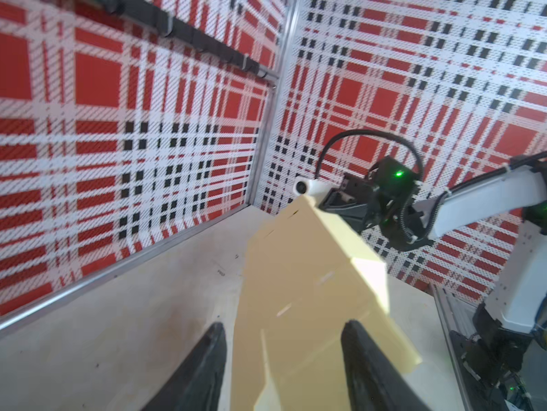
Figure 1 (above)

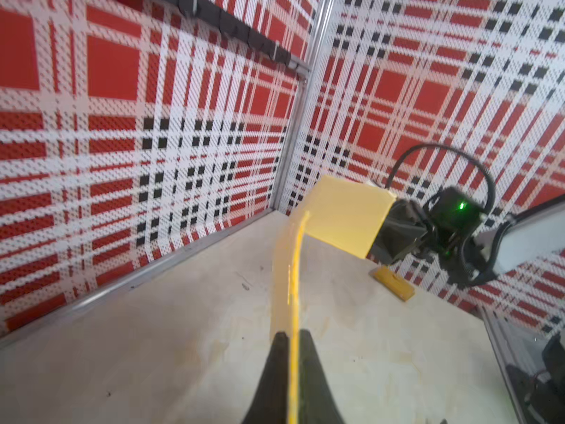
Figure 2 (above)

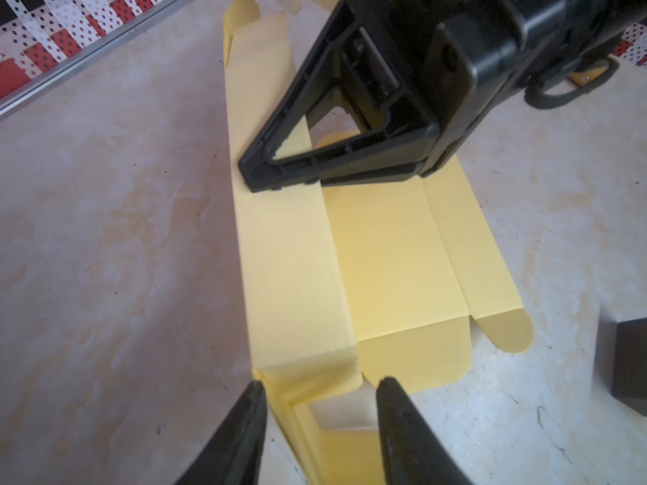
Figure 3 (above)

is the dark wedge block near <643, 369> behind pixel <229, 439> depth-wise Yes.
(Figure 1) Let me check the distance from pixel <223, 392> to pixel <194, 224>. 47.1 centimetres.
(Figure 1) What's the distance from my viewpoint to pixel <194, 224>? 74.3 centimetres.
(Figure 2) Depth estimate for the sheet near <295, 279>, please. 10.1 centimetres.
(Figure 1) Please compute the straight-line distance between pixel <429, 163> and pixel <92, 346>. 89.0 centimetres.
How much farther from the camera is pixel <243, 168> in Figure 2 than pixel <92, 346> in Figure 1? 34.3 centimetres.
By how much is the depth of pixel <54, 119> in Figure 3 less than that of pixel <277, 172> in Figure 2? 62.9 centimetres.
